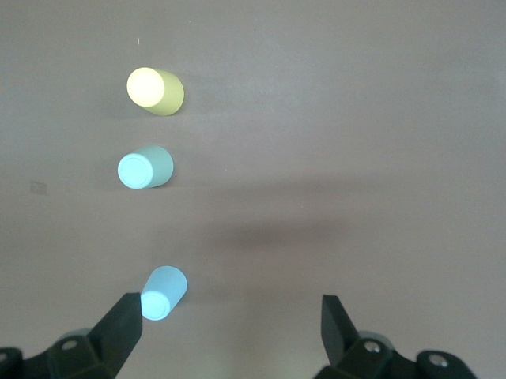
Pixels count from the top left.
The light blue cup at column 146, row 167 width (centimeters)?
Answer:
Just about 6.4 cm.
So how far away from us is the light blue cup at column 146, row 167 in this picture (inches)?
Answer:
The depth is 18.5 in.
